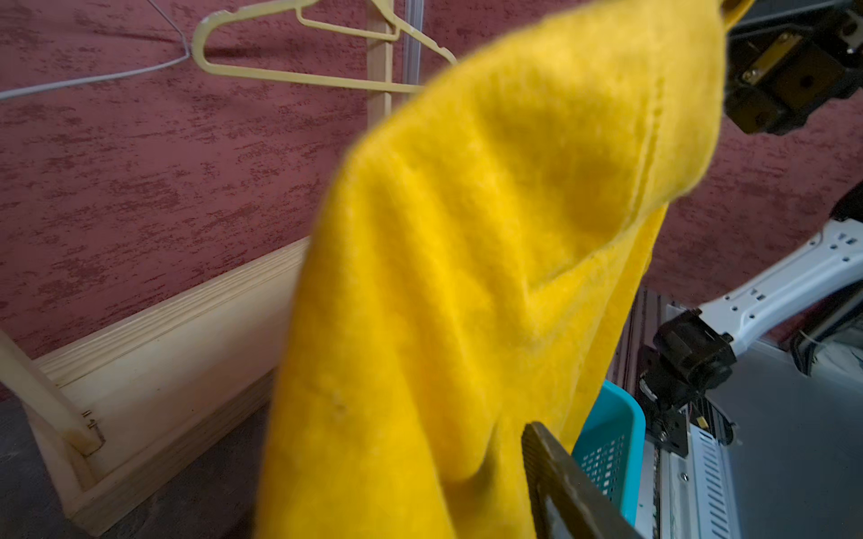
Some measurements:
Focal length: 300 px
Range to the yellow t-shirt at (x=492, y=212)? about 5.5 centimetres
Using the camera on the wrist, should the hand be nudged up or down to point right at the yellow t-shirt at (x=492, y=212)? up
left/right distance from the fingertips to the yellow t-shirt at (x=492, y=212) 1.2 centimetres right
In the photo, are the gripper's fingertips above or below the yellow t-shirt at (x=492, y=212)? below
